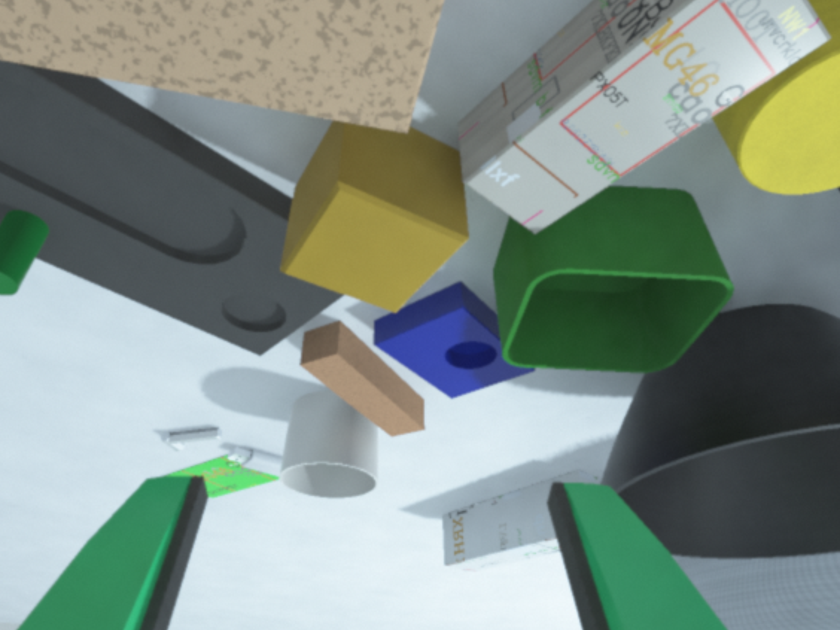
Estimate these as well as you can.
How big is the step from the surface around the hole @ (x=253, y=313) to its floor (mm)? 4
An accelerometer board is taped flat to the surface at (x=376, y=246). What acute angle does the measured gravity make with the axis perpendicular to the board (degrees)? 0
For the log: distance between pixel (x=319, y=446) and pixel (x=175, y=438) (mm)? 124
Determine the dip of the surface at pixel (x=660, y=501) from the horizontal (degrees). 62
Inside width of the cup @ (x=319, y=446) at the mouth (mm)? 53
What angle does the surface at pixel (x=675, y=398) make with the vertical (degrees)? 29
